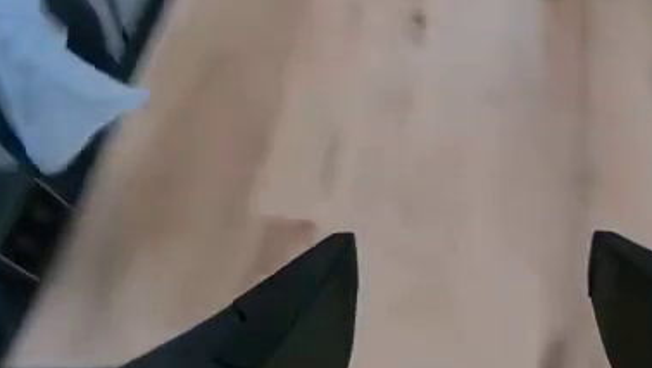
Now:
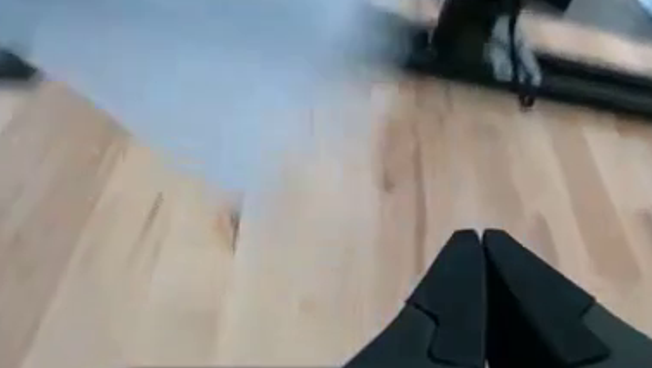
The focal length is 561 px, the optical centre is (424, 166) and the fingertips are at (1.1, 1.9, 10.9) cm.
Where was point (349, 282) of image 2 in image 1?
[521, 79]
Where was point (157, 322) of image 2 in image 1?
[368, 113]
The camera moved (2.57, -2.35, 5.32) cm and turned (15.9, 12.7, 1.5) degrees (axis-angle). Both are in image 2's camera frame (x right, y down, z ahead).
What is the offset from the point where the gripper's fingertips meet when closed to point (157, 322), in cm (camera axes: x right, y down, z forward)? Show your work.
Same point in image 1: (368, 113)
Lens distortion: small
Without the rotation = (368, 113) rotated by (-15.9, -12.7, -1.5) degrees = (236, 275)
Disparity in x = 236 - 157 = 79 px
Pixels from centre = 236 - 424 = -188 px
Depth = (focal length * move right - pixels from centre * move ahead) / disparity = (561 * 2.57 - (-188) * 5.32) / 79 = (1441.77 - (-1000.16)) / 79 = 2441.93 / 79 = 30.9 cm
Right of the camera: about -14.9 cm
Down from the camera: about 8.7 cm
Offset = (right, down, depth) - fingertips = (-14.9, 8.7, 30.9) - (1.1, 1.9, 10.9) = (-16.0, 6.8, 20.0) cm
Between the fingers? no
